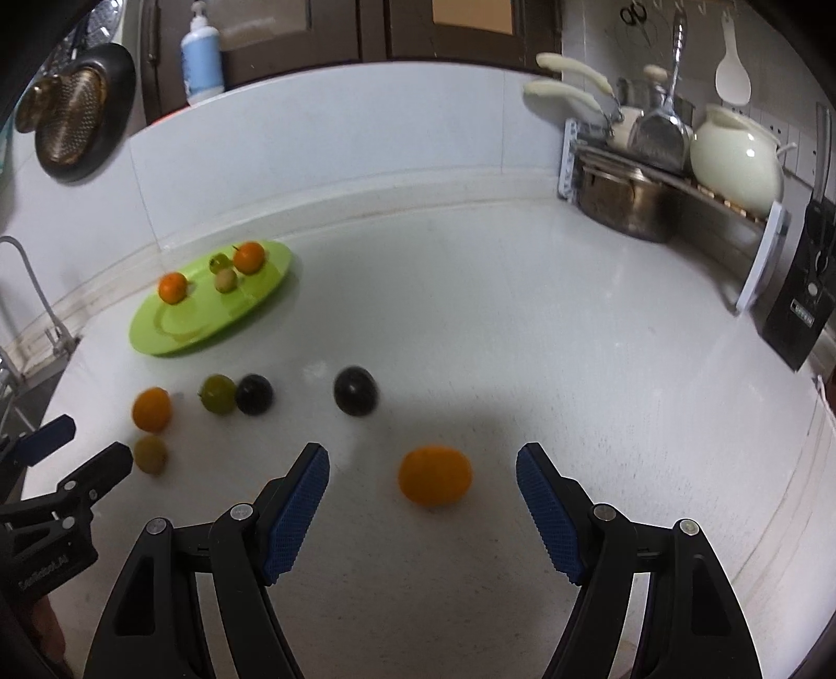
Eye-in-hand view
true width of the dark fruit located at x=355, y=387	2.7 cm.
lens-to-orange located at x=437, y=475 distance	14.3 cm.
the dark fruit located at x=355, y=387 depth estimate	18.4 cm.
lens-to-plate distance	27.0 cm.
